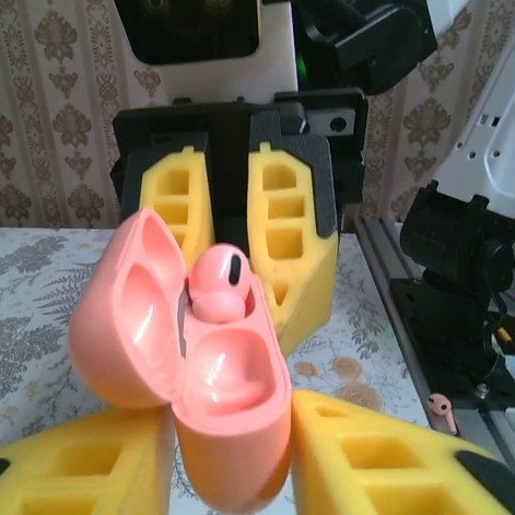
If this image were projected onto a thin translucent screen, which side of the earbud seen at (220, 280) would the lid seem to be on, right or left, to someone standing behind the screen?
right

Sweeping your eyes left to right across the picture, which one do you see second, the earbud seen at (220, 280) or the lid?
the earbud

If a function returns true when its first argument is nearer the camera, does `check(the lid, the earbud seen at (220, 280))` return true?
yes

